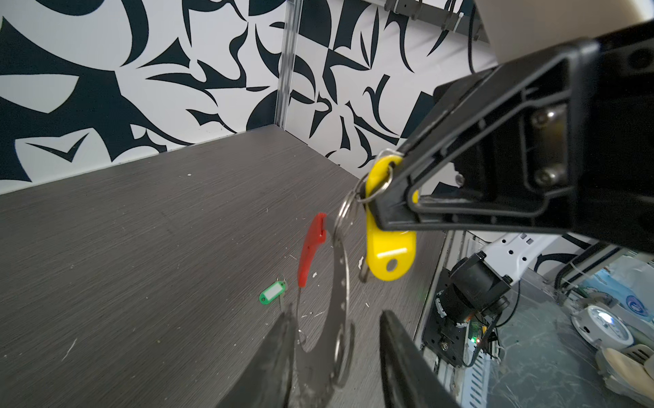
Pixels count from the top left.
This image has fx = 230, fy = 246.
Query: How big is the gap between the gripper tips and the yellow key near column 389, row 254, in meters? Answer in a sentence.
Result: The gap from the gripper tips to the yellow key near column 389, row 254 is around 0.04 m.
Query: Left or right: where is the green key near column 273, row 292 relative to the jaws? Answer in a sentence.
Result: Relative to the end effector, the green key near column 273, row 292 falls on the left.
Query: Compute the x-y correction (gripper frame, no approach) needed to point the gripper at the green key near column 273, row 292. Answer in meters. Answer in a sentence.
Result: The sideways and vertical offset from the gripper's axis to the green key near column 273, row 292 is 0.11 m to the left and 0.23 m down.
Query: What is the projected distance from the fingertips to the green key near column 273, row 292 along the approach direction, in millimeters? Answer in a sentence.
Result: The forward distance from the fingertips along the gripper's pointing direction to the green key near column 273, row 292 is 226 mm.
